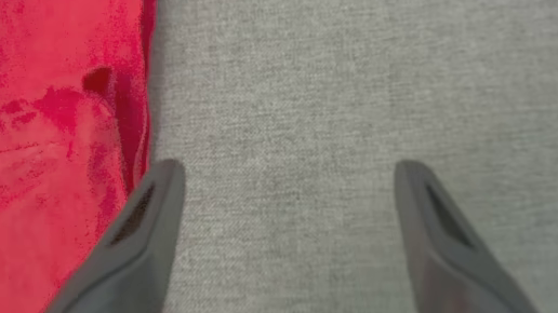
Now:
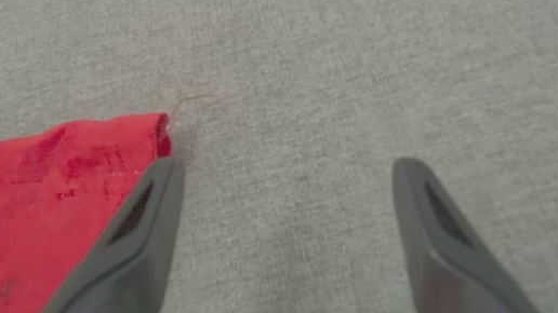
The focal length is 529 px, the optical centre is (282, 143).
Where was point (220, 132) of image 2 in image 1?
out of view
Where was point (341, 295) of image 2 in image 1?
[378, 91]
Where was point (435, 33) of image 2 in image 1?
out of view
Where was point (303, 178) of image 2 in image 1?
out of view
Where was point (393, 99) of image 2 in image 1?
out of view
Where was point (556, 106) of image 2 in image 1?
out of view
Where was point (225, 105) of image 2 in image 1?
out of view
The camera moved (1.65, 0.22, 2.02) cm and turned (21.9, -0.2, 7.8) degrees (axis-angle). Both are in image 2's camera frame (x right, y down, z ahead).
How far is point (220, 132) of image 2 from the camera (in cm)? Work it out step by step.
Match in image 1: out of view, so can't triangulate
Depth ≈ 17.2 cm
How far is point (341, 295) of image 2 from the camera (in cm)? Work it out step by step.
Match in image 1: (378, 91)
Lens distortion: small
With the camera's turn undone = (378, 91) rotated by (-21.9, 0.2, -7.8) degrees = (389, 283)
Disparity in x = 389 - 341 = 48 px
Pixels from centre = 389 - 282 = 107 px
Depth = (focal length · move right - pixels from centre · move ahead) / disparity = (529 · 1.65 - 107 · 2.02) / 48 = (872.85 - 216.14) / 48 = 656.71 / 48 = 13.7 cm
